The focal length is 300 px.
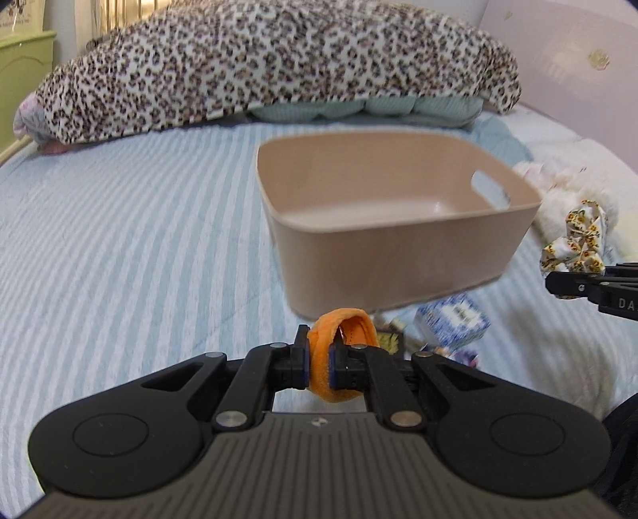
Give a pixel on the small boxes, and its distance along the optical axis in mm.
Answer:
[453, 325], 251 mm

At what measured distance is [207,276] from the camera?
0.303 metres

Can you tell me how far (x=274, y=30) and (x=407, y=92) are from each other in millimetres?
364

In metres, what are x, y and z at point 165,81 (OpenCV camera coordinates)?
(-0.365, -0.422, 0.543)

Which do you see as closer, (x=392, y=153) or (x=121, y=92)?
(x=392, y=153)

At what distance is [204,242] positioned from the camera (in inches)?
13.46

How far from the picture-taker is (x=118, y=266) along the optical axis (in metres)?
0.298

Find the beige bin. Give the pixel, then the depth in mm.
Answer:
(383, 208), 422 mm

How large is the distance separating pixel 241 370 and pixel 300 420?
30mm

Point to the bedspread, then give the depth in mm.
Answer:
(120, 260), 307 mm

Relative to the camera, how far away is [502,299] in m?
0.305

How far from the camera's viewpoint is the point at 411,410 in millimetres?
62

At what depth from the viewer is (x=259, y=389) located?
0.074 metres

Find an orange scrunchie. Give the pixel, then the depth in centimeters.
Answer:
(319,359), 11.7 centimeters

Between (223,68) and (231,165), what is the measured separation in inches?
11.10

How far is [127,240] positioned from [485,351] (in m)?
0.438

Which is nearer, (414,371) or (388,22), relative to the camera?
(414,371)

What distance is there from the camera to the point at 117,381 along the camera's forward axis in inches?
8.01

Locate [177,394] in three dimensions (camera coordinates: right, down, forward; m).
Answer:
(-0.037, 0.035, 0.065)

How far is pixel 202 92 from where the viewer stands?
577mm

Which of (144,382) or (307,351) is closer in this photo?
(144,382)
